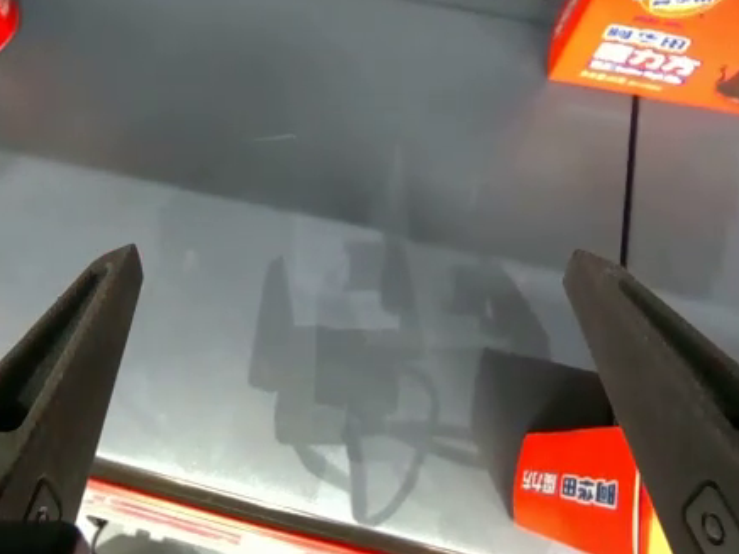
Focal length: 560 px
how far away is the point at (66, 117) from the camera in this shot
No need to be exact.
~31 cm

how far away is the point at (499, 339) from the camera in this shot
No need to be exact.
~29 cm

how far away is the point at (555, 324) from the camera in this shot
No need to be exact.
~29 cm

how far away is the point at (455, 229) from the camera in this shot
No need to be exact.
~31 cm

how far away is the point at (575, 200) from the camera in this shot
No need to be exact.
~32 cm

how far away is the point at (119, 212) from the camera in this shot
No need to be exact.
~30 cm

